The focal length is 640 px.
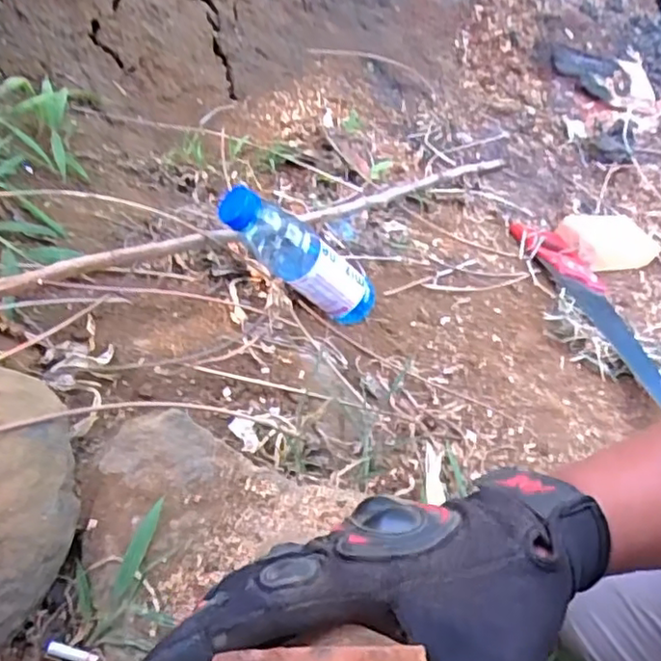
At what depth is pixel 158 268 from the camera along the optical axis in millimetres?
687

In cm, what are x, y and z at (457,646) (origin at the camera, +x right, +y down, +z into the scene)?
(4.8, 11.9, 24.3)

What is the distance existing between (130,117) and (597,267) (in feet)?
2.38

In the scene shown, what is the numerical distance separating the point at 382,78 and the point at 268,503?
3.068ft

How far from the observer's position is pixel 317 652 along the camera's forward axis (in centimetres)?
22.7

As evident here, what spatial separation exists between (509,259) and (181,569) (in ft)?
2.32

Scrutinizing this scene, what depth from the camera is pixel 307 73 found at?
1.05m

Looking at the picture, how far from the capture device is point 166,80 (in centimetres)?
90.6

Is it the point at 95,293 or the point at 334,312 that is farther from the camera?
the point at 334,312

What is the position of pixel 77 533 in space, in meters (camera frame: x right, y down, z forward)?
(-0.166, 0.133, 0.423)

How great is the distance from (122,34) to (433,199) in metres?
0.50

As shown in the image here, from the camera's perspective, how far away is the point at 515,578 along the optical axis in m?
0.26

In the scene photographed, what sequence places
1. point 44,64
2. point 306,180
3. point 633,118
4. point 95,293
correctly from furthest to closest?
point 633,118
point 306,180
point 44,64
point 95,293

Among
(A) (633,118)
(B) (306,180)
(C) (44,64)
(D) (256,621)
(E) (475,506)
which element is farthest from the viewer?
(A) (633,118)

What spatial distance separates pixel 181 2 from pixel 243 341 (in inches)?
23.42

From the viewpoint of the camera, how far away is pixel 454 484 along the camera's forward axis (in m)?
0.69

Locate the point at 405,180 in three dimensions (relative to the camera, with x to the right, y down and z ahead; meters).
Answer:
(0.116, -0.233, 1.002)

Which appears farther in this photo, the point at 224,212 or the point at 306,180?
the point at 306,180

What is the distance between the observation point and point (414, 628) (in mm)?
246

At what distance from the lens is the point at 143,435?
1.520 ft

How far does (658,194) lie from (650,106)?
24.4 cm

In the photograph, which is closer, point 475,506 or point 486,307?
point 475,506

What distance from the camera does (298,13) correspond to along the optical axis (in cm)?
113.0
